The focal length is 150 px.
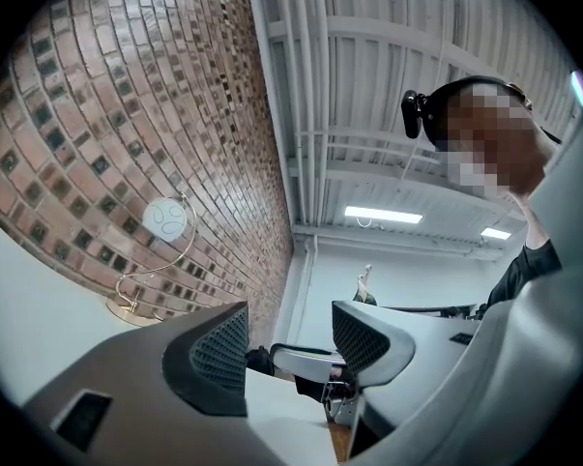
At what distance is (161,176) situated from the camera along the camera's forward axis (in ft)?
1.292

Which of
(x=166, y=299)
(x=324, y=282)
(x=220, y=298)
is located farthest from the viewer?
(x=324, y=282)

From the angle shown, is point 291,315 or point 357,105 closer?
point 357,105

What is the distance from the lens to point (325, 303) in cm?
260.8

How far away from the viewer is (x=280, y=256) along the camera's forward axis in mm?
2250

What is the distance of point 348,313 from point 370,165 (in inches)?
91.28

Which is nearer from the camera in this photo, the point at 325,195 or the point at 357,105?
the point at 357,105

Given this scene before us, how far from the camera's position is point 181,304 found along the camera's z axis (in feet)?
1.773

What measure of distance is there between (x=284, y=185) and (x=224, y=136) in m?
1.262

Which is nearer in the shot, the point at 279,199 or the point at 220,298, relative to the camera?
the point at 220,298

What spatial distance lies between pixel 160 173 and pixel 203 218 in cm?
29.3

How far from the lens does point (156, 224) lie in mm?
304

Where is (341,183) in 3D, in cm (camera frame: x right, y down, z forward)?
(84.0, -82.8, 228.6)

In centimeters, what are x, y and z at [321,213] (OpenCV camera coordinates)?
(50.2, -33.2, 240.2)

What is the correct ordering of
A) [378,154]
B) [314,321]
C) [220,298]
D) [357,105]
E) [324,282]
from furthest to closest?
1. [324,282]
2. [314,321]
3. [378,154]
4. [357,105]
5. [220,298]

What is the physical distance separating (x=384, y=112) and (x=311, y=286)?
3.003 metres

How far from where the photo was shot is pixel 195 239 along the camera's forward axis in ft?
2.007

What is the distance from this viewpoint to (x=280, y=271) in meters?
2.387

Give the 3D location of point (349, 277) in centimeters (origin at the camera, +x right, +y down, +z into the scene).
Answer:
(118.6, 92.8, 282.9)

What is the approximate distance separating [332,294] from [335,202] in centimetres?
178.2

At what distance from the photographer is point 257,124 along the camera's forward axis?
952 millimetres

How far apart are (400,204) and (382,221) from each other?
0.574 m

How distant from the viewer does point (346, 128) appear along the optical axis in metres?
1.467
